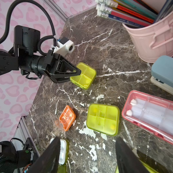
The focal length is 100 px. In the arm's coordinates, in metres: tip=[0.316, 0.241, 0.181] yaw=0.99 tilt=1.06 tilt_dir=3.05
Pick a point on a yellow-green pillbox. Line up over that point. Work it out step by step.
Yellow-green pillbox: at (86, 77)
Spot straight below the gripper: (137, 137)
Gap right in the image: about -0.109 m
Gap up in the image: about 0.158 m
Image right, in the arm's axes = (cos(yaw), sin(yaw)) = (cos(0.99), sin(0.99)) = (0.549, 0.836)
Image up, in the arm's axes = (-sin(yaw), cos(yaw)) = (-0.836, 0.549)
Move = gap right * image right + gap up * image up = -0.109 * (0.549, 0.836) + 0.158 * (-0.836, 0.549) = (-0.192, -0.004) m
New position = tip + move = (0.316, 0.241) + (-0.192, -0.004) = (0.124, 0.237) m
Length of the move = sqrt((-0.192)^2 + (-0.004)^2) = 0.192 m
Already lined up (within 0.02 m)? 0.192 >= 0.02, so no
